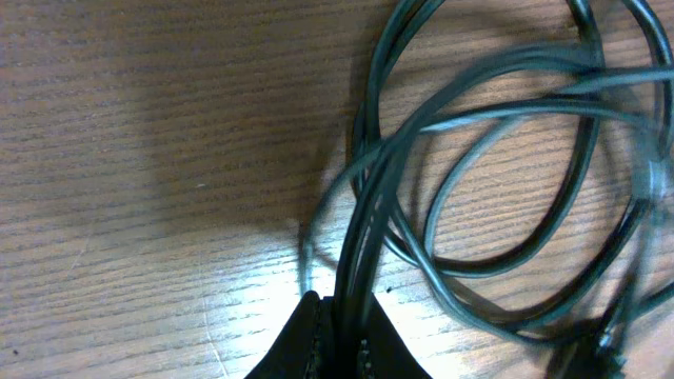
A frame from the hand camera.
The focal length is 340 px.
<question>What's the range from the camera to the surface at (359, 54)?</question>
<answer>4.5 in</answer>
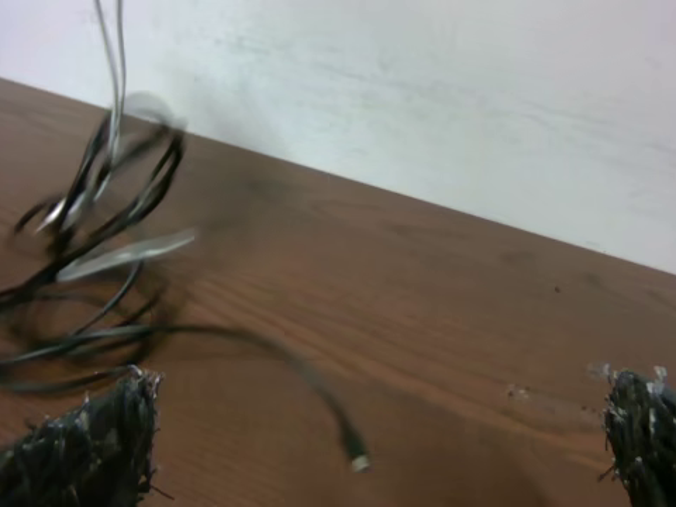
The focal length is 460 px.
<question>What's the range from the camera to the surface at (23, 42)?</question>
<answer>29.5 in</answer>
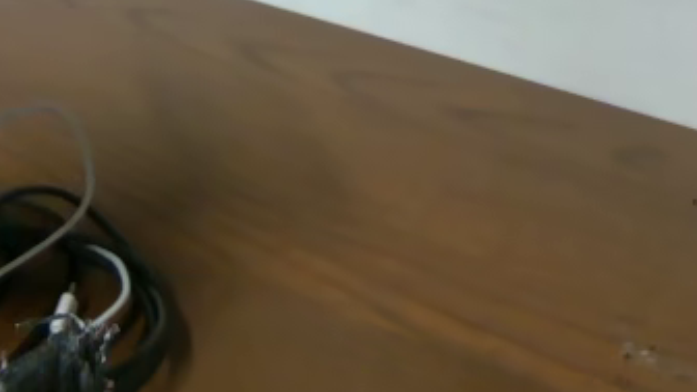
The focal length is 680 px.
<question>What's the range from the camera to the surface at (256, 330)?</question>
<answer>12.9 in</answer>
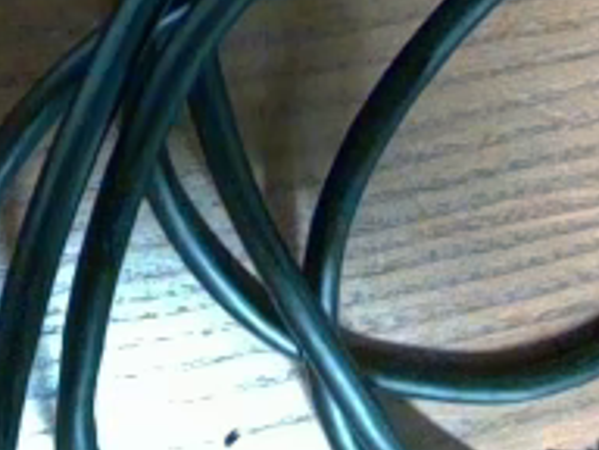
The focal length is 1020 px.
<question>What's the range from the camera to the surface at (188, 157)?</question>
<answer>4.9 in</answer>
